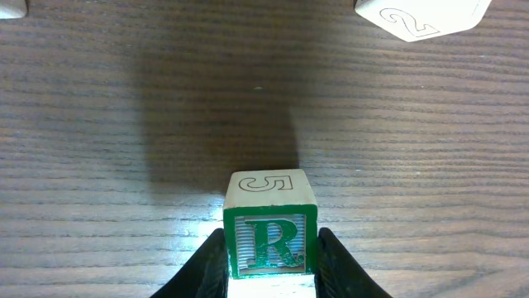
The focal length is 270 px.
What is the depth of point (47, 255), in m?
0.11
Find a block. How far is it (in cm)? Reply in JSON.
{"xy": [270, 208], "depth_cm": 8.5}
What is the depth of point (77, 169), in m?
0.10
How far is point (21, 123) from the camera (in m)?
0.10
